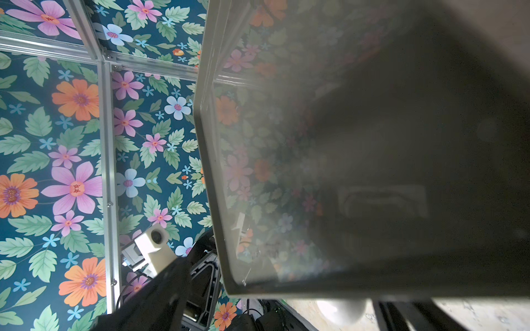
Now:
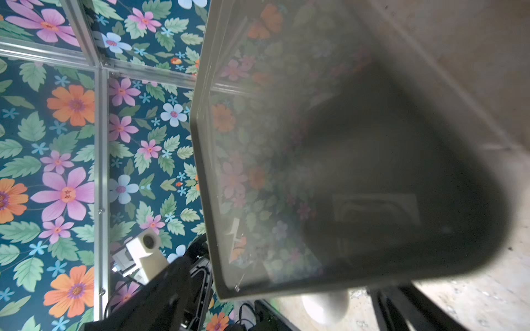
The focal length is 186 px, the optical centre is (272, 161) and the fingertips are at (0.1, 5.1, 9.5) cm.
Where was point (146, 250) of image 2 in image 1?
[154, 245]
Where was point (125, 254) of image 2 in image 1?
[134, 249]
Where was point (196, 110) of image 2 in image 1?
[200, 102]
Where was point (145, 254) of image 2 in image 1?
[153, 249]
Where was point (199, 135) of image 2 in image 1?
[203, 128]
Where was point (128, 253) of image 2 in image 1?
[136, 248]
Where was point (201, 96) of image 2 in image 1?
[203, 87]
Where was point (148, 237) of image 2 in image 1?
[156, 232]
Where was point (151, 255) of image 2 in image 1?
[159, 250]
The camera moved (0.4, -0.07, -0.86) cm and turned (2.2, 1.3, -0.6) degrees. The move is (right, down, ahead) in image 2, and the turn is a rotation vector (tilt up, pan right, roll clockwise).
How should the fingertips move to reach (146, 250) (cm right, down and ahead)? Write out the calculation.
Match in image 1: (154, 245)
Lens distortion: small
With the camera's turn undone = (154, 245) rotated by (-2.2, -1.3, 0.6) degrees = (145, 254)
Parallax in y = 254 − 250 = 4 px, too small to triangulate
Depth ≈ 25.7 cm
Right of the camera ≈ -17.6 cm
Down from the camera ≈ 11.5 cm
Offset = (right, down, depth) − fingertips = (-17.6, 11.5, 25.7) − (0.1, 5.1, 9.5) = (-17.7, 6.4, 16.2) cm
Is that point where the fingertips would close? no
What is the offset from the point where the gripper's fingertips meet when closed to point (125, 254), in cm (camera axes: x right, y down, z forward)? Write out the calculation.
Match in image 1: (134, 249)
Lens distortion: small
With the camera's turn undone = (134, 249) rotated by (-2.2, -1.3, 0.6) degrees = (124, 258)
Parallax in y = 258 − 254 = 4 px, too small to triangulate
Depth ≈ 25.6 cm
Right of the camera ≈ -20.5 cm
Down from the camera ≈ 12.1 cm
Offset = (right, down, depth) − fingertips = (-20.5, 12.1, 25.6) − (0.1, 5.1, 9.5) = (-20.6, 7.0, 16.1) cm
Is that point where the fingertips would close? no
